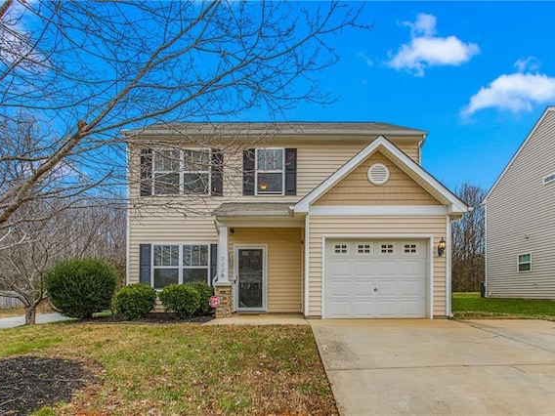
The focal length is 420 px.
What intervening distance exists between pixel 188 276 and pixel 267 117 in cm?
930

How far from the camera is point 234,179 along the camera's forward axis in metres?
5.05

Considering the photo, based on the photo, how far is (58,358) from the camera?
6.14m

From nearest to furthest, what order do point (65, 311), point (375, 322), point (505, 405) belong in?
point (505, 405) < point (375, 322) < point (65, 311)

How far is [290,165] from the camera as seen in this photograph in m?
12.9

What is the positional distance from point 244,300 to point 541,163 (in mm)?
13149

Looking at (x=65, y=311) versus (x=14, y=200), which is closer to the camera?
(x=14, y=200)

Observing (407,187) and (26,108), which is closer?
(26,108)

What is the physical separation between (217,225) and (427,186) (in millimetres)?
5652

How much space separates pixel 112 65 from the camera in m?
3.86

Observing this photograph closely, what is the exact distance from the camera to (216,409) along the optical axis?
433 cm

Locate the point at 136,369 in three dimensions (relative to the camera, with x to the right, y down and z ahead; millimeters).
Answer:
(-1951, 2235, 5728)

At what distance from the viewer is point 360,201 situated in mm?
10638

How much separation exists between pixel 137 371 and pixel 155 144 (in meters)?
3.37

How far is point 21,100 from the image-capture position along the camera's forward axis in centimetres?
381

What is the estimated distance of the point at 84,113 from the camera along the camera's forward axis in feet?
12.9

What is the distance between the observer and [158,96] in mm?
3910

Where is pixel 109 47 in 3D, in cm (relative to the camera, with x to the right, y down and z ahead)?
(-152, -146, 376)

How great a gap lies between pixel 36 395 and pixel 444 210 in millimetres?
9363

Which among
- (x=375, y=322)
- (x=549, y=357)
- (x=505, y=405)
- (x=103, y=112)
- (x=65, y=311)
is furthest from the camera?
(x=65, y=311)

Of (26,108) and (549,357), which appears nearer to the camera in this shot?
(26,108)

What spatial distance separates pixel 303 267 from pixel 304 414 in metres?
7.76

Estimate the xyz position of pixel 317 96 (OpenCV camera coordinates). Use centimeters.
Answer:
(41, -115, 426)
